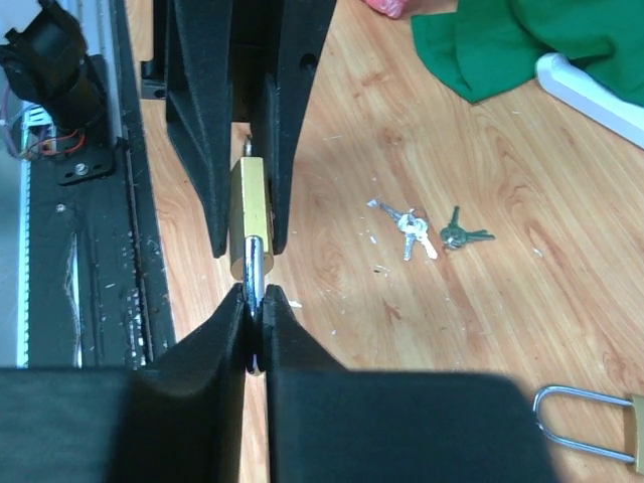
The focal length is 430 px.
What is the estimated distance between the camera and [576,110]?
491 mm

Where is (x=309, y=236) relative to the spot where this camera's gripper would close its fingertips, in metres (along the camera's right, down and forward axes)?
(0.008, -0.023, 0.294)

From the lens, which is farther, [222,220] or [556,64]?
[556,64]

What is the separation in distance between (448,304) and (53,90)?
0.45 metres

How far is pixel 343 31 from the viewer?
0.56 m

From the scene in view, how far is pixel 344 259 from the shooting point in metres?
0.43

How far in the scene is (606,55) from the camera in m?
0.46

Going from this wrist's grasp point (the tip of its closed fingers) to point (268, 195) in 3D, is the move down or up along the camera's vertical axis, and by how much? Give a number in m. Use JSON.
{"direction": "up", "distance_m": 0.037}

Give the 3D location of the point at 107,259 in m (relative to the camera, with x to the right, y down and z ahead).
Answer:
(-0.228, 0.019, 0.438)

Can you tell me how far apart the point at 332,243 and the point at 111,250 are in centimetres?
23.6

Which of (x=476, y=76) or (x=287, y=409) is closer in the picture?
(x=287, y=409)

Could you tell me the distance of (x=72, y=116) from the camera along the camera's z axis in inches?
18.57

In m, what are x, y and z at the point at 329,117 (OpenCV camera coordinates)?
(0.008, -0.144, 0.503)

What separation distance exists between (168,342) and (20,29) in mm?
319

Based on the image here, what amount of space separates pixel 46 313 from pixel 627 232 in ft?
1.86

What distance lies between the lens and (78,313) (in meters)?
0.41

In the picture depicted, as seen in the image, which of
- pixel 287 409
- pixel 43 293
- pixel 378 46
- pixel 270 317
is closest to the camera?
pixel 287 409

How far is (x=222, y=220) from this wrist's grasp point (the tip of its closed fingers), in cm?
4.6

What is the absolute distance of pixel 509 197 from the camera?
451 mm

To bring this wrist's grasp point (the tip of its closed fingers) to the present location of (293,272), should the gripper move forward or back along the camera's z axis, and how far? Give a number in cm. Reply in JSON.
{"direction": "forward", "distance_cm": 27.8}

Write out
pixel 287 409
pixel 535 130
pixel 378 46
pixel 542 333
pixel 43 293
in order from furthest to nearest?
1. pixel 378 46
2. pixel 535 130
3. pixel 43 293
4. pixel 542 333
5. pixel 287 409

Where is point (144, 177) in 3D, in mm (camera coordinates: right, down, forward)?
(-206, -74, 483)

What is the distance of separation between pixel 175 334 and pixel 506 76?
17.70 inches

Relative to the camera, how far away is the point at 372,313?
40.7cm

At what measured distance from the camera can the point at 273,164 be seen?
178mm

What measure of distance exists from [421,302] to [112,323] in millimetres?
299
